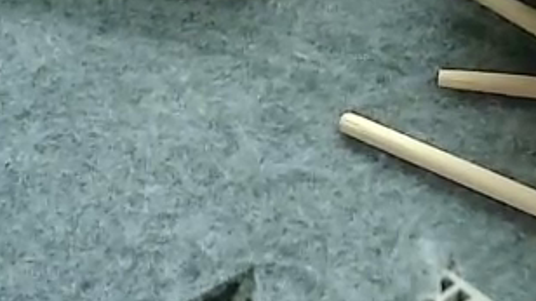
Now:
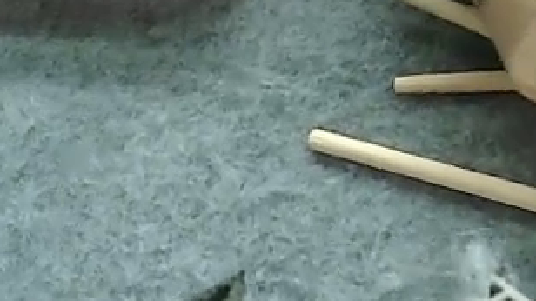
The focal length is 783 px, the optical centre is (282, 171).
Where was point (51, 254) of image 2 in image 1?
[46, 201]
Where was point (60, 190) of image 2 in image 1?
[65, 135]
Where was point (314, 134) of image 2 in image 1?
[346, 117]
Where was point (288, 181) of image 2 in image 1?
[311, 162]
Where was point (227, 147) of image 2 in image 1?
[251, 116]
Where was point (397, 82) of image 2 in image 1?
[442, 75]
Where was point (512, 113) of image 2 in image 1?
out of view
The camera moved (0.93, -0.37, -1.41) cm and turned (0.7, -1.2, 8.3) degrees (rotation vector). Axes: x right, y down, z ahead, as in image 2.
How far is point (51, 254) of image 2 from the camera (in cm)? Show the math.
In image 1: (46, 201)
Lens distortion: small
Without the rotation = (46, 201) rotated by (-0.7, 1.2, -8.3) degrees = (71, 243)
Disparity in x = 71 - 51 = 20 px
Pixels from centre = 71 - 282 = -211 px
Depth = (focal length * move right - pixels from centre * move ahead) / disparity = (783 * 0.93 - (-211) * (-1.41)) / 20 = (728.19 - 297.51) / 20 = 430.68 / 20 = 21.5 cm
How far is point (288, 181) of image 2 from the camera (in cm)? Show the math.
In image 1: (311, 162)
Lens distortion: small
Without the rotation = (311, 162) rotated by (-0.7, 1.2, -8.3) degrees = (326, 166)
Disparity in x = 326 - 288 = 38 px
Pixels from centre = 326 - 282 = 44 px
Depth = (focal length * move right - pixels from centre * move ahead) / disparity = (783 * 0.93 - 44 * (-1.41)) / 38 = (728.19 - (-62.04)) / 38 = 790.23 / 38 = 20.8 cm
